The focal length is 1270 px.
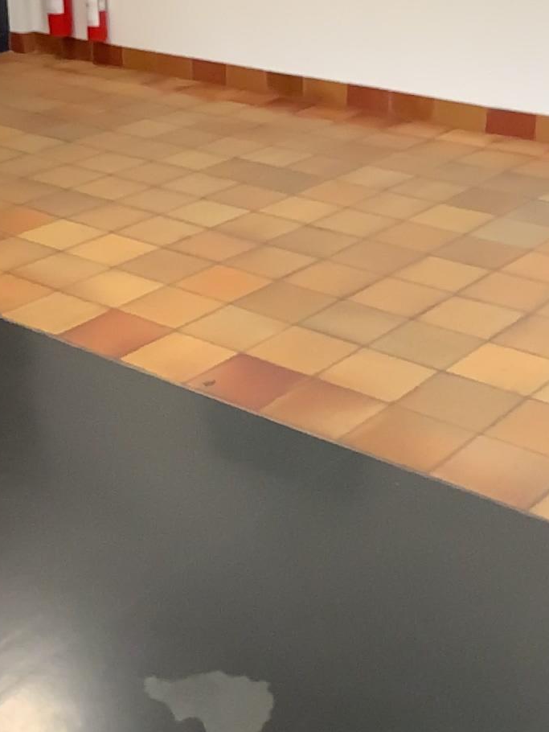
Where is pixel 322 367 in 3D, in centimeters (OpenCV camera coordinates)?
(13, 0, 348)

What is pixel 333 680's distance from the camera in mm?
2321

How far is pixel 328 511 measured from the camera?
9.29ft

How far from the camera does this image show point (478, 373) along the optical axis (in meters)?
3.45

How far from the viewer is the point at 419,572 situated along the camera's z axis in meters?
2.63

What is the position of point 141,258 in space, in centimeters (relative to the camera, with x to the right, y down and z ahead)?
(-44, -35, 420)

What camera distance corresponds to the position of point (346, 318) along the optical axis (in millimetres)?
3771

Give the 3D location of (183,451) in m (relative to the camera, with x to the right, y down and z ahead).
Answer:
(-0.22, 0.20, 3.06)

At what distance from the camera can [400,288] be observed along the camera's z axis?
399 cm

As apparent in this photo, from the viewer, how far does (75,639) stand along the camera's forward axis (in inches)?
95.4

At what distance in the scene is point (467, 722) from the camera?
223 centimetres

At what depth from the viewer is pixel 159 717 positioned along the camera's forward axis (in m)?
2.24
